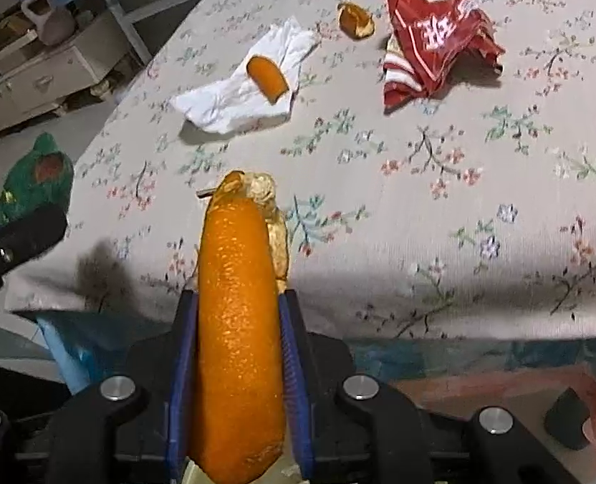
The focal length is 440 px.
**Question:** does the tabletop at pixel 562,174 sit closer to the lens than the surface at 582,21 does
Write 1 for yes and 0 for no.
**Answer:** 1

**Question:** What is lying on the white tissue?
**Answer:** A small piece of orange peel is lying on the white tissue.

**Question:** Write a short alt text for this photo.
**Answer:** A gripper holds a piece of orange peel at the edge of a table with a floral cloth.

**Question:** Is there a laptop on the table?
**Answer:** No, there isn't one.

